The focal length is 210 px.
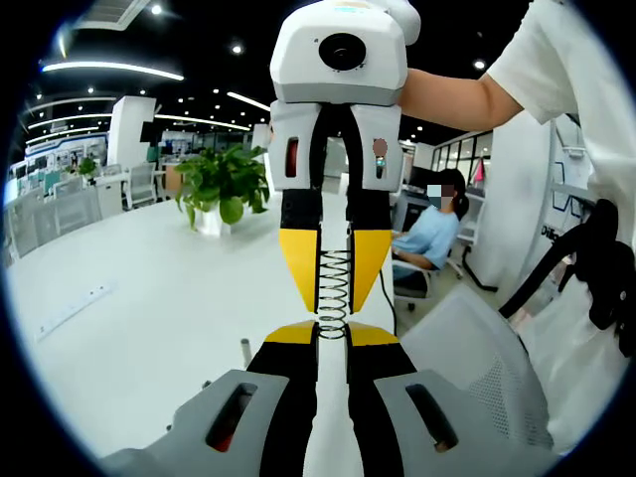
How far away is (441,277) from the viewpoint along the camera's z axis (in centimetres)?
223.9

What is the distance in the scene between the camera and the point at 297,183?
4.28 inches

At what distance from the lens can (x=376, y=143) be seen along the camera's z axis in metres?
0.111

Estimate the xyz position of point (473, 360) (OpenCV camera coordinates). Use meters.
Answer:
(0.178, 0.156, 0.174)

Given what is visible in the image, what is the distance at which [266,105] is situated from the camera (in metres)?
4.808

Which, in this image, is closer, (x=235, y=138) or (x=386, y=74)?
(x=386, y=74)

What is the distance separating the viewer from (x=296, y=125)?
0.359ft

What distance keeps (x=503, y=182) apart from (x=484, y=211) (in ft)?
1.595

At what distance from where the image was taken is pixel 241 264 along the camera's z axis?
19.72 inches

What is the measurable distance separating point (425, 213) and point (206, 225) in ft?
3.691

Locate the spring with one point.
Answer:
(334, 284)

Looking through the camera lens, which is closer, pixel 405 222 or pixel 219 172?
pixel 219 172

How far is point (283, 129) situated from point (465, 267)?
126.86 inches

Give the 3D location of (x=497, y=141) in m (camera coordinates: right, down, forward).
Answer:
(2.166, -1.158, 1.834)

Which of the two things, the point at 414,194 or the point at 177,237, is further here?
the point at 414,194

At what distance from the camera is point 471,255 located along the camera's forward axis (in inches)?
94.70

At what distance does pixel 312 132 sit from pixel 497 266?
2.644 m

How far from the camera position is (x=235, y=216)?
1.896ft
